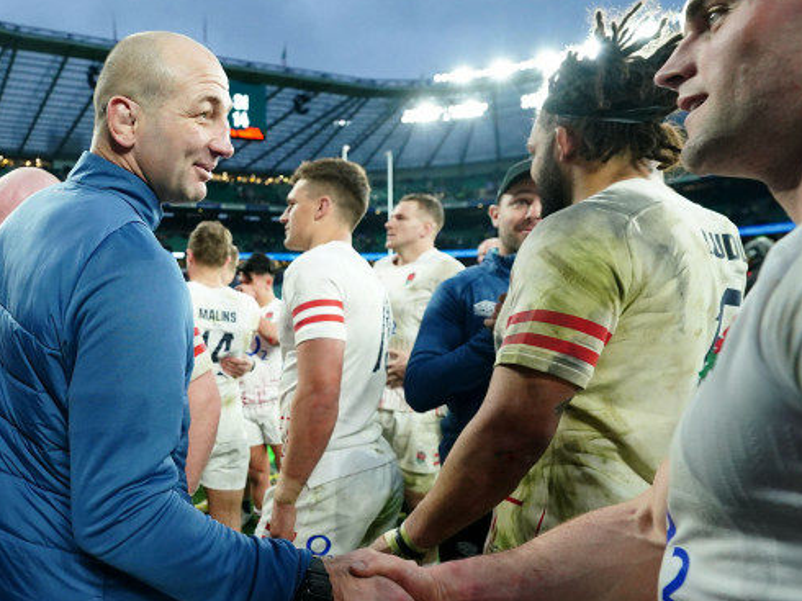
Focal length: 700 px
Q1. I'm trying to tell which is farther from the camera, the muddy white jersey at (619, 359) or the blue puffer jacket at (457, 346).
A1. The blue puffer jacket

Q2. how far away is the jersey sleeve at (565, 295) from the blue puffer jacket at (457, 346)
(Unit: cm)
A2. 93.1 cm

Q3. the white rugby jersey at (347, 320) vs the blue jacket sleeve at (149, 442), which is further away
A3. The white rugby jersey

